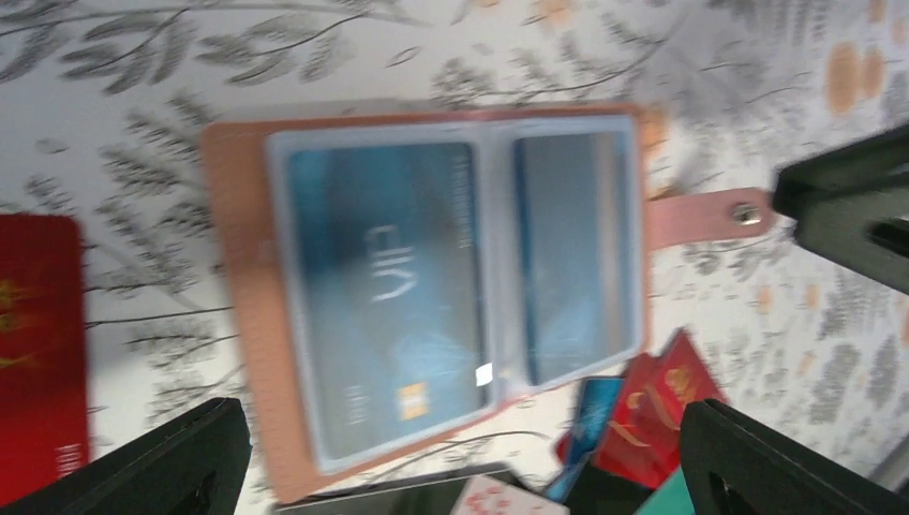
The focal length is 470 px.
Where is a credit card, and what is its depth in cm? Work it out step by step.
Position in the image: (380, 197)
Opposite edges: (376, 147), (394, 441)
Span in pixels = √((394 − 376)² + (441 − 147)²) = 295 px
True span ≈ 8.6 cm
Depth = focal length × true span / span in pixels = 470 × 8.6 / 295 = 13.7 cm
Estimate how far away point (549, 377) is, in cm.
16.8
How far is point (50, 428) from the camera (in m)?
0.104
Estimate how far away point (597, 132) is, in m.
0.165
